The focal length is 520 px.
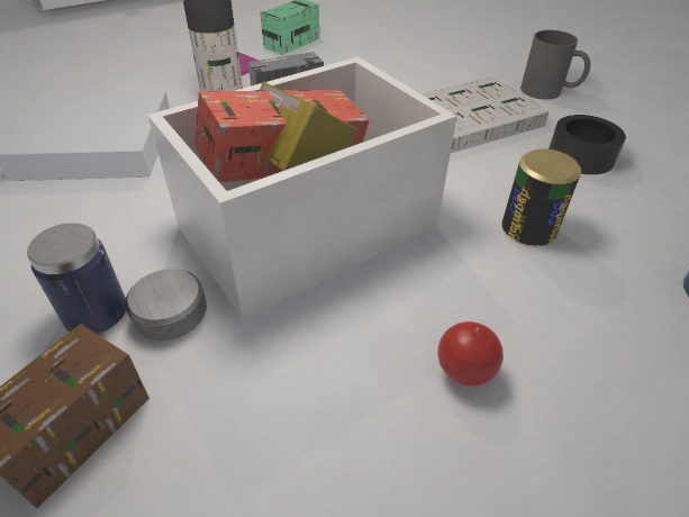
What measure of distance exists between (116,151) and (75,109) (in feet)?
0.541

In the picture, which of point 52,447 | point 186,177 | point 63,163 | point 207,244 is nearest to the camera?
point 52,447

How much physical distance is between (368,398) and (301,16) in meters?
0.913

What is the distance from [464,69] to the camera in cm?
109.8

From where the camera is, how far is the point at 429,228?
2.344 feet

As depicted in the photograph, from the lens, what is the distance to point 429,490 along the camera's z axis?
0.460 m

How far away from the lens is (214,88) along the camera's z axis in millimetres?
897

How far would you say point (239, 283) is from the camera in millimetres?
560

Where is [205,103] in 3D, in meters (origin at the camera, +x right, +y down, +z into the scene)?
(-0.151, -0.167, 0.559)

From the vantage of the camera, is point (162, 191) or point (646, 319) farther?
point (162, 191)

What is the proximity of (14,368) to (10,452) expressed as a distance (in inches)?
6.87

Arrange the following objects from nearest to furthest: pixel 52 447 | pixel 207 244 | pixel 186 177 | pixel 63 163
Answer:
pixel 52 447 < pixel 186 177 < pixel 207 244 < pixel 63 163

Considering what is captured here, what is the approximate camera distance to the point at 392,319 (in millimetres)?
601

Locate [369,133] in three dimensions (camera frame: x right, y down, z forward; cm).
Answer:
(3.6, -18.2, 75.1)

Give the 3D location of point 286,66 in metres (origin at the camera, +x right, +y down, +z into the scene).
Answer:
(-0.080, -0.263, 0.711)

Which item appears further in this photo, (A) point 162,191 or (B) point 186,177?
(A) point 162,191

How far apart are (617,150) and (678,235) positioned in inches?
6.44

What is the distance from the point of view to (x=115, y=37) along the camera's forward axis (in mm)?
1203

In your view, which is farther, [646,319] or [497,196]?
[497,196]

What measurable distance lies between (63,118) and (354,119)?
1.706 feet

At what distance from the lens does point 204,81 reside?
894 millimetres

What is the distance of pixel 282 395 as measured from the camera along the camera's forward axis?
528 millimetres

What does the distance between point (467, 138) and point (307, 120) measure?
15.85 inches
